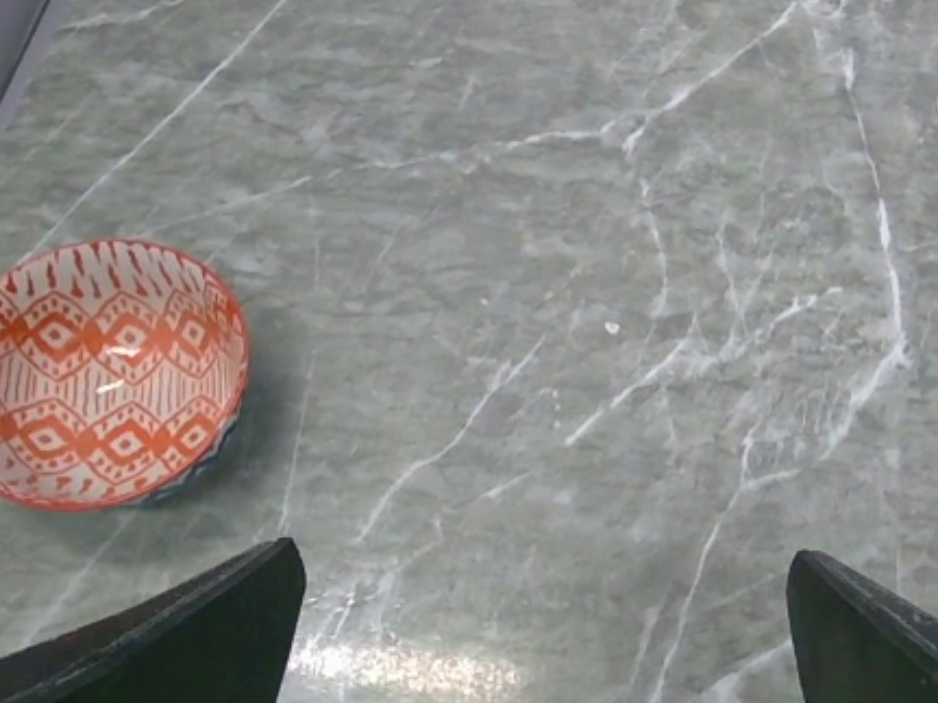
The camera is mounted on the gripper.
In the left-right direction, the sun-patterned bowl located at column 92, row 373 is displaced from the claw by 21.0cm to the left.
The approach depth from the fingertips to the sun-patterned bowl located at column 92, row 373 is about 18.5cm.
